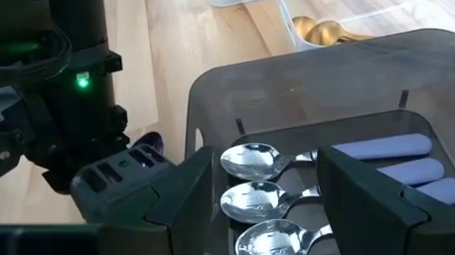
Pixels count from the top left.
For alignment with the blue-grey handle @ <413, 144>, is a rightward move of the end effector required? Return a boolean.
true
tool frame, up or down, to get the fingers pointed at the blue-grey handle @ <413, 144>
Shift down.
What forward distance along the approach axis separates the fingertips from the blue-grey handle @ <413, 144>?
13.1 cm ahead.
